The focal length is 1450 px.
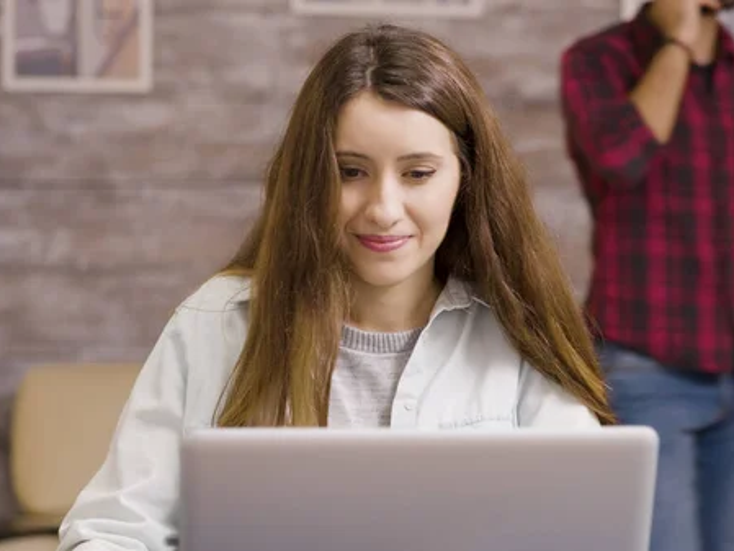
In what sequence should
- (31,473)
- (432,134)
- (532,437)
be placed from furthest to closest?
1. (31,473)
2. (432,134)
3. (532,437)

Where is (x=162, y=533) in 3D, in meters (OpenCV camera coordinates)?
(-0.23, 0.29, 1.61)

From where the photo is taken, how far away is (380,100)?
1.71 meters

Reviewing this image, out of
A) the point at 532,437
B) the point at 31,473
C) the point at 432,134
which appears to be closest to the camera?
the point at 532,437

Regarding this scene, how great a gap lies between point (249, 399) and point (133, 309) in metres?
2.51

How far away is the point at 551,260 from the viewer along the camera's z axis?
1.82 meters

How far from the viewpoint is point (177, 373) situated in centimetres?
171

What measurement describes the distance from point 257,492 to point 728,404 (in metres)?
2.97

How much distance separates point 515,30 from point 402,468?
314 centimetres

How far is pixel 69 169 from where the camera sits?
4108mm

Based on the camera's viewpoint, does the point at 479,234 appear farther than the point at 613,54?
No

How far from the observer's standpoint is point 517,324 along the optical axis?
1.76 metres

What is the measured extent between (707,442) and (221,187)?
5.01 ft

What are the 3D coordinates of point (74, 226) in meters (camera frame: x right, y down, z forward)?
(-0.83, -0.14, 4.12)

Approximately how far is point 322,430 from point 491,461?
5.6 inches

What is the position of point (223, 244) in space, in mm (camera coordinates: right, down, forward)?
(-413, -89, 4159)

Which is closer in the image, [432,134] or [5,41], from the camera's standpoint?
[432,134]

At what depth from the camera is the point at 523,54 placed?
4200 millimetres

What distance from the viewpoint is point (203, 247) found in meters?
4.15

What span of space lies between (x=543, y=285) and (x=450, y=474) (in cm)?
61

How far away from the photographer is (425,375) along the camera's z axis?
1.77 metres

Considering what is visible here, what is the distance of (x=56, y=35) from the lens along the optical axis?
13.4ft

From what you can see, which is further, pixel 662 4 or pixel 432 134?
pixel 662 4
